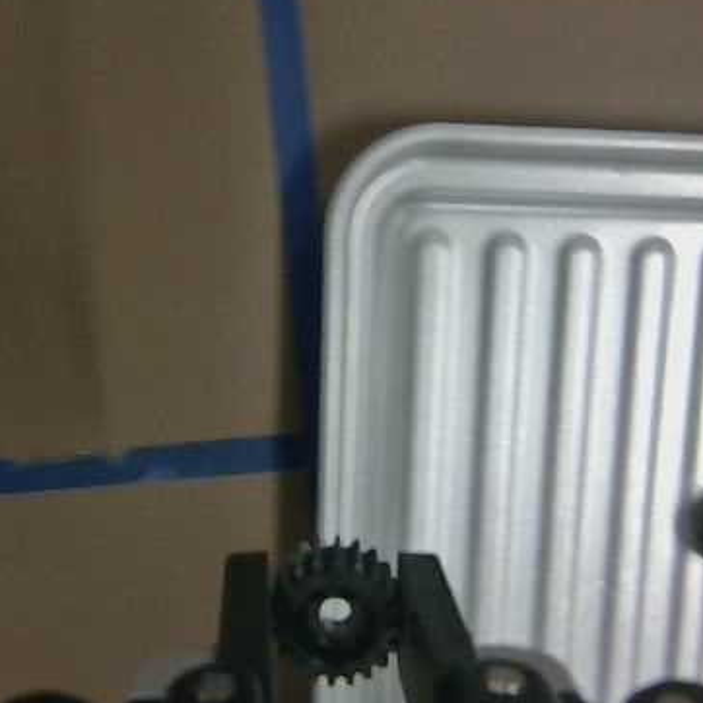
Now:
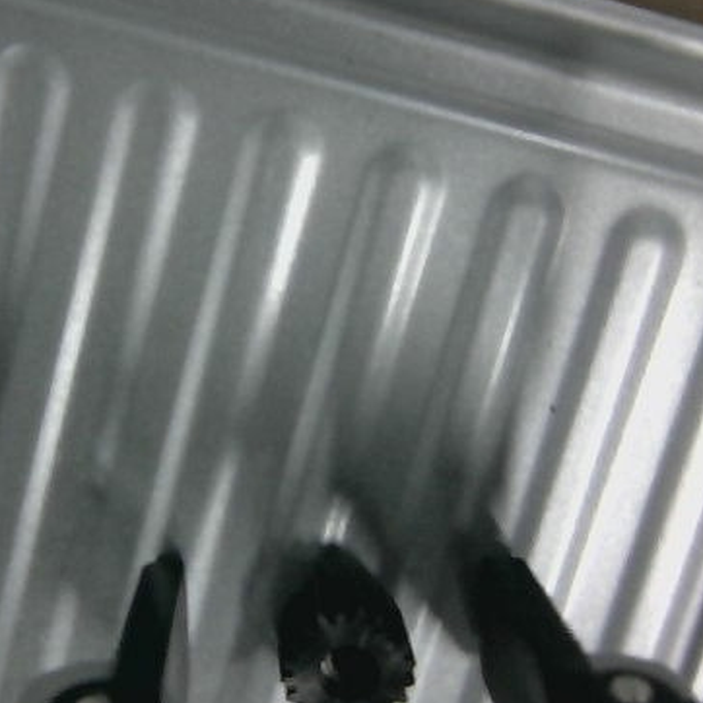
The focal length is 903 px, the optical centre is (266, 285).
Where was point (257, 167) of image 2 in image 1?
[639, 276]
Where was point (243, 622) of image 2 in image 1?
[676, 543]
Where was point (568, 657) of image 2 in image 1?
on the gripper
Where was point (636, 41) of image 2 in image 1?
out of view
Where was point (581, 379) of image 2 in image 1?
out of view
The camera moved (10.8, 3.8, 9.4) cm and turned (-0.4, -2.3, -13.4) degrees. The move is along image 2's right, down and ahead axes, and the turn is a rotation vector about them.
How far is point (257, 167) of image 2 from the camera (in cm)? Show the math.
In image 1: (639, 276)
Lens distortion: small
Corrected for the turn = (639, 276) rotated by (0.4, 2.3, 13.4) degrees = (674, 362)
Disparity in x = 674 - 257 = 417 px
Pixels from centre = 674 - 266 = 408 px
Depth = (focal length · move right - pixels from centre · move ahead) / disparity = (903 · 10.8 - 408 · 9.4) / 417 = (9752.4 - 3835.2) / 417 = 5917.2 / 417 = 14.2 cm
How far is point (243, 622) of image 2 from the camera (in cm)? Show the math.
In image 1: (676, 543)
Lens distortion: small
Corrected for the turn = (676, 543) rotated by (0.4, 2.3, 13.4) degrees = (647, 634)
Disparity in x = 647 - 243 = 404 px
Pixels from centre = 647 - 266 = 381 px
Depth = (focal length · move right - pixels from centre · move ahead) / disparity = (903 · 10.8 - 381 · 9.4) / 404 = (9752.4 - 3581.4) / 404 = 6171 / 404 = 15.3 cm
